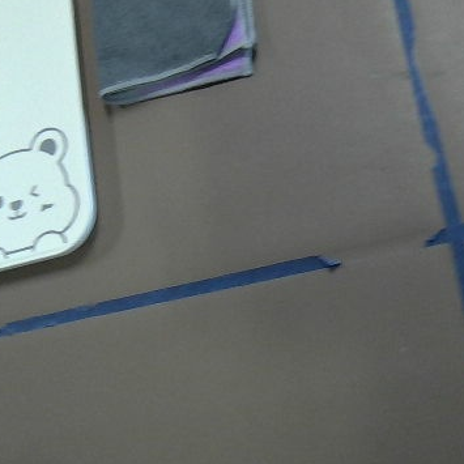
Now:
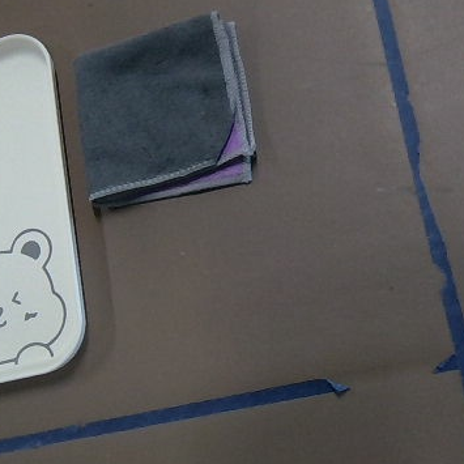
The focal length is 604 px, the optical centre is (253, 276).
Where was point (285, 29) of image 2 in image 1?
out of view
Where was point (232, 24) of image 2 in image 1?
out of view
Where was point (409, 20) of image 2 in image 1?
out of view
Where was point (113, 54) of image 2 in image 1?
out of view
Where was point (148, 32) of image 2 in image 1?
out of view
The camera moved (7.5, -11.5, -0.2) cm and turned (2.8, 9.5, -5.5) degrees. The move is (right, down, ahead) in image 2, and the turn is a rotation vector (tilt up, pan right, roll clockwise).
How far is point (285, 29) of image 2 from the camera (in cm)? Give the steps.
Same point in image 1: out of view, so can't triangulate
Estimated depth: about 43.5 cm
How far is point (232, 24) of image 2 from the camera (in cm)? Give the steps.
Same point in image 1: out of view, so can't triangulate
Estimated depth: about 43.9 cm
